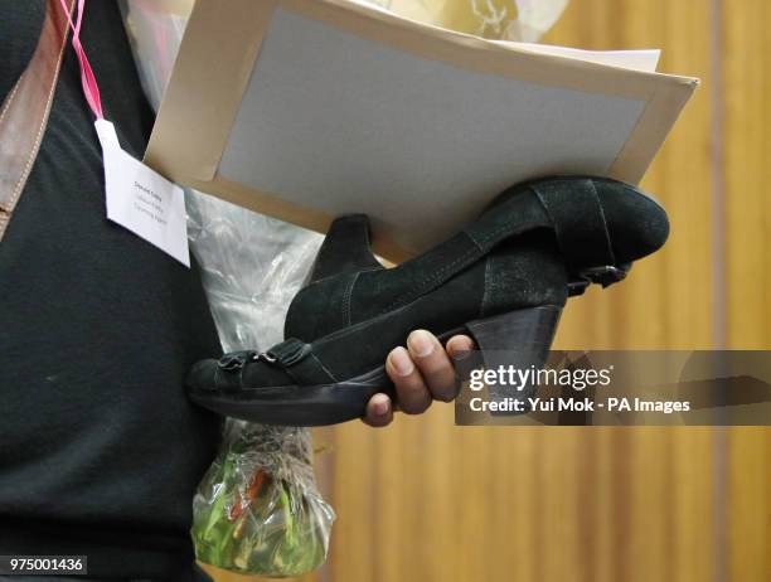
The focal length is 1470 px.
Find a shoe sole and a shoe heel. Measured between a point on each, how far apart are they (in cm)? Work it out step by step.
Shoe sole: at (354, 393), depth ≈ 91.3 cm
Shoe heel: at (515, 345), depth ≈ 88.4 cm
Difference in the image plane ≈ 10.2 cm
Depth difference = 91.3 − 88.4 = 2.9 cm
Straight-line distance = √(difference in the image plane² + depth difference²) = √(10.2² + 2.9²) = 10.6 cm
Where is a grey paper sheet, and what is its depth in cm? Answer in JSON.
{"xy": [405, 130], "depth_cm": 92.7}
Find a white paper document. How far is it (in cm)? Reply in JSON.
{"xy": [142, 198], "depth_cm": 97.2}
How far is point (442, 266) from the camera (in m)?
0.91
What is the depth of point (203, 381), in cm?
96.5
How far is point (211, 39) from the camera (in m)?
0.90
